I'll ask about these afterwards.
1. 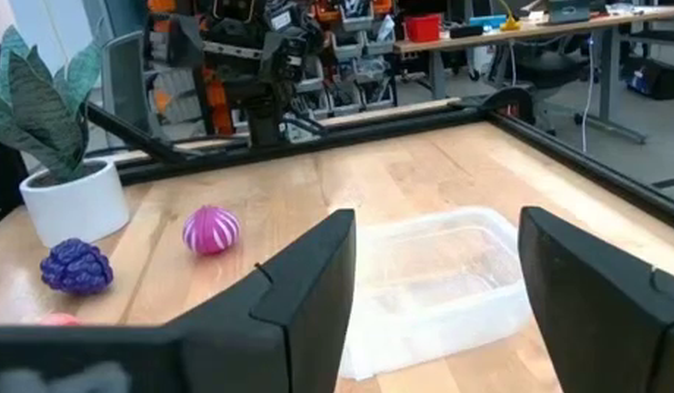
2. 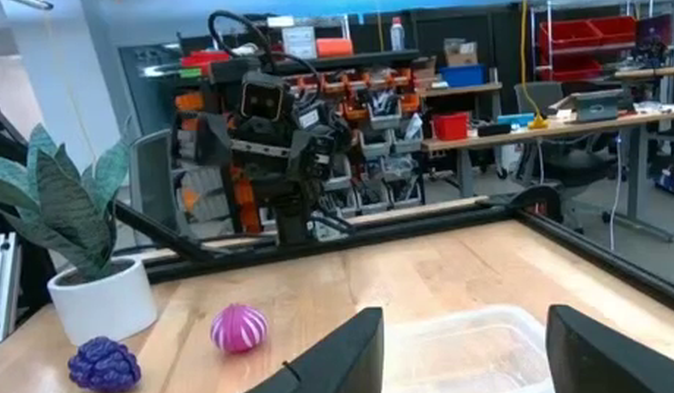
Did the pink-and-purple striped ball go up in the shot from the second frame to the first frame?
yes
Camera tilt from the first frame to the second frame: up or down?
up
